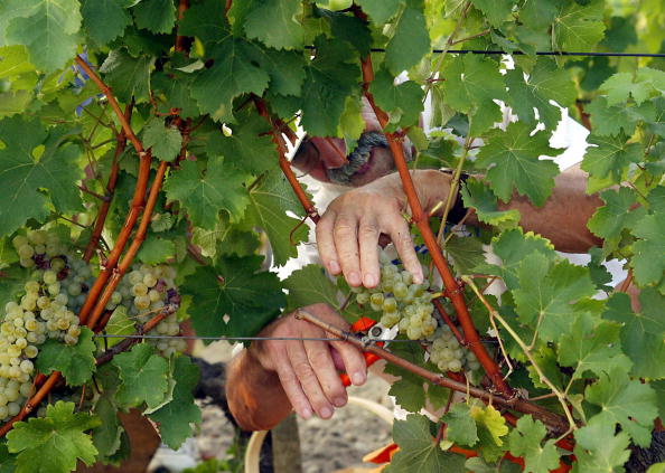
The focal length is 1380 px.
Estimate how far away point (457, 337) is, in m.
1.538
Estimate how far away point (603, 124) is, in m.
1.555
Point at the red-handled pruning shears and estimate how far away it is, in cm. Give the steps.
Pixel: (371, 333)
Edge pixels: (349, 385), (375, 321)
Apparent size = sqrt((375 - 349)^2 + (385 - 321)^2) = 69 px
Physical size ≈ 8.4 cm
Depth = focal length * physical size / apparent size = 1380 * 8.4 / 69 = 168.0 cm
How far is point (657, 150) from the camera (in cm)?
157.0
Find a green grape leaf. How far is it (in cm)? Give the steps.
Pixel: (233, 296)
Edge pixels: (189, 309), (281, 290)
Apparent size = sqrt((281 - 189)^2 + (309 - 290)^2) = 94 px
Physical size ≈ 11.2 cm
Depth = focal length * physical size / apparent size = 1380 * 11.2 / 94 = 164.4 cm
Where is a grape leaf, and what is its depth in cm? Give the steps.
Pixel: (275, 216)
Edge pixels: (263, 176), (289, 257)
Apparent size = sqrt((289 - 263)^2 + (257 - 176)^2) = 85 px
Physical size ≈ 10.3 cm
Depth = focal length * physical size / apparent size = 1380 * 10.3 / 85 = 167.2 cm
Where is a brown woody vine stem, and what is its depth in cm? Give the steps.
Pixel: (432, 244)
Edge pixels: (362, 63), (506, 395)
Apparent size = sqrt((506 - 362)^2 + (395 - 63)^2) = 362 px
Physical size ≈ 40.0 cm
Depth = focal length * physical size / apparent size = 1380 * 40.0 / 362 = 152.5 cm
